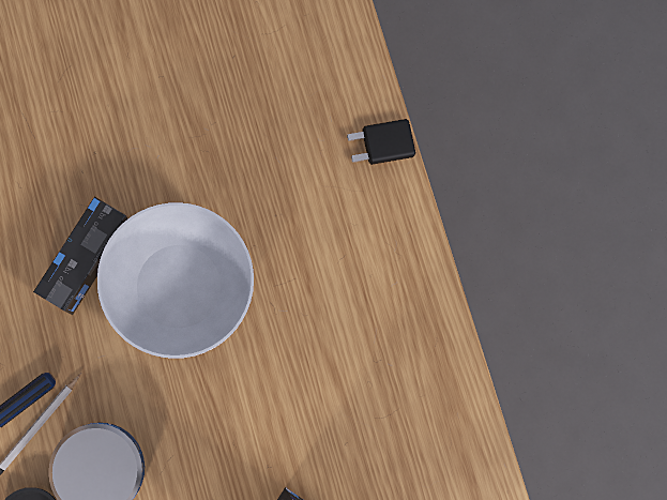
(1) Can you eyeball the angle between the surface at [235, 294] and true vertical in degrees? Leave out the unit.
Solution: 41
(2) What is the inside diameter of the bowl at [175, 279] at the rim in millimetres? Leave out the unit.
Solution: 137
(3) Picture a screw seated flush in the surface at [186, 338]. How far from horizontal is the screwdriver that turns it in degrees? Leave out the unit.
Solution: 46
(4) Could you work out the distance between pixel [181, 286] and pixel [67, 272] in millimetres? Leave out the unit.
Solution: 110
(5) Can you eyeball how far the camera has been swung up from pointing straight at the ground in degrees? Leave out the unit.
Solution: 11
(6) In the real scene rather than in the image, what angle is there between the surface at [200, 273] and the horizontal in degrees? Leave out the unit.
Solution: 0
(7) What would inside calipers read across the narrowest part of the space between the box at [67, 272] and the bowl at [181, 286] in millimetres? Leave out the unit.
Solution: 4
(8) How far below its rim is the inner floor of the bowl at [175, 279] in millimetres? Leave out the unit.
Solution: 55
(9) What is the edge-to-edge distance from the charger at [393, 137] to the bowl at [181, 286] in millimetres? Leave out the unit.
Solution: 146
